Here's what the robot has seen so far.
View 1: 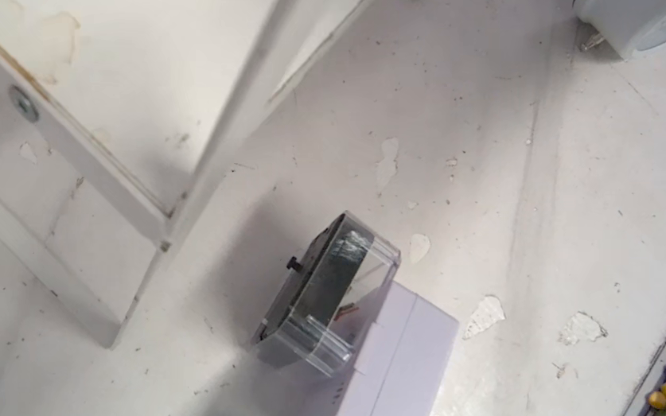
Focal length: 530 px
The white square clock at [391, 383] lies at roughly 213mm from the camera.
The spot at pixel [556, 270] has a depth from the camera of 347mm.
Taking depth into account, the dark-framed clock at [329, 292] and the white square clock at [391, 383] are 38mm apart.
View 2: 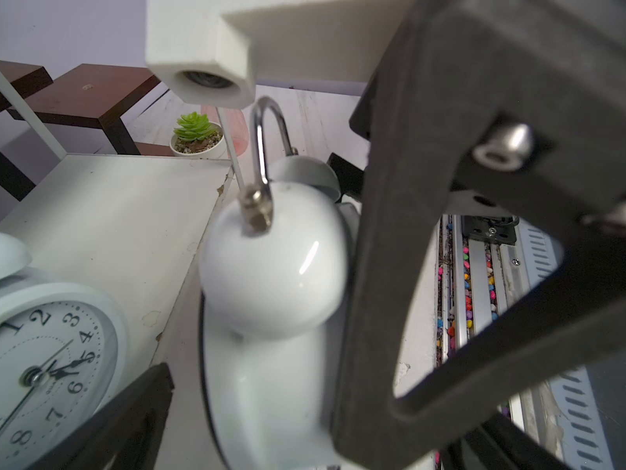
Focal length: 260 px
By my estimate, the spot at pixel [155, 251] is 210mm from the camera.
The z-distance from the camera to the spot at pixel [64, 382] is 127mm.
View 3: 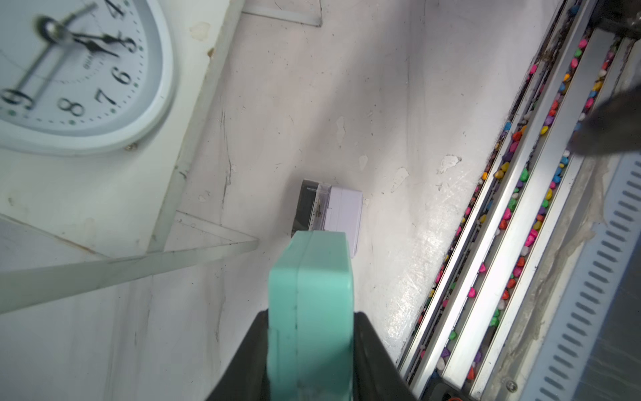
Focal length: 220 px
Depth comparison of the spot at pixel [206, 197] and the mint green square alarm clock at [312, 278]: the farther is the spot at pixel [206, 197].
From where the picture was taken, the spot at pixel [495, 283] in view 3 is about 245mm away.
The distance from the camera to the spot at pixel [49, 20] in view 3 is 78mm.
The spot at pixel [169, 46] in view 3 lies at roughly 105mm from the camera.
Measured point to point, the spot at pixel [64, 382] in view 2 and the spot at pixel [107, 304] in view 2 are 39mm apart.
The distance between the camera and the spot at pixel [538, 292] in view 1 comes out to 337mm.
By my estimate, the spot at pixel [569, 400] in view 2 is 289mm from the camera.
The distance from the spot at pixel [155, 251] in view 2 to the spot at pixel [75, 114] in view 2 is 277mm.
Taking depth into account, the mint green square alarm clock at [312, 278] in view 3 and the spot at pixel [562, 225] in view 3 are 313mm apart.
